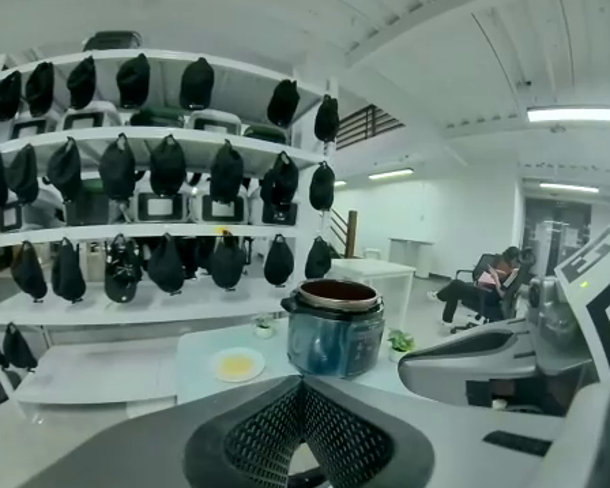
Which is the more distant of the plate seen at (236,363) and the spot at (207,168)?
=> It would be the spot at (207,168).
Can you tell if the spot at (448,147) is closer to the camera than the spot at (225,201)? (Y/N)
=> N
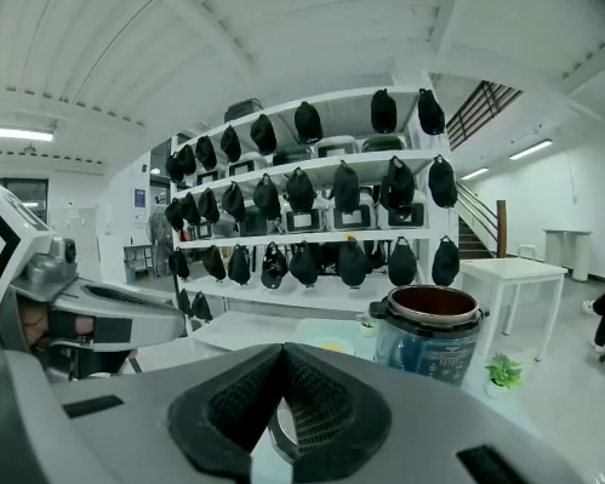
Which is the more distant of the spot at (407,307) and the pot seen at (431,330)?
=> It would be the spot at (407,307).
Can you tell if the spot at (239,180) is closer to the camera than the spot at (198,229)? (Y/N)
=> Y
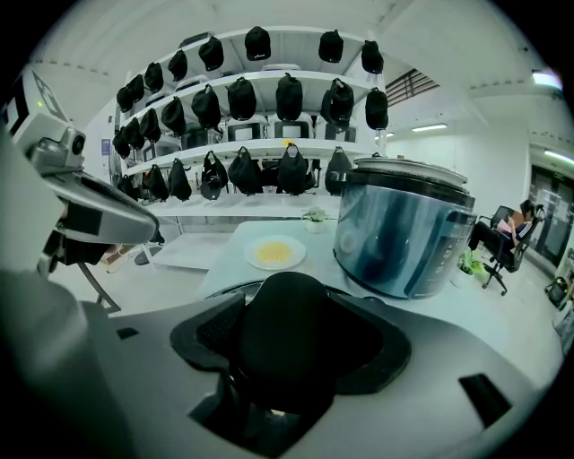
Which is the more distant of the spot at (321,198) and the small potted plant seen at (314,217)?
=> It would be the spot at (321,198).
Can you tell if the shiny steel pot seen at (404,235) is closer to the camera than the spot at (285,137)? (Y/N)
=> Y
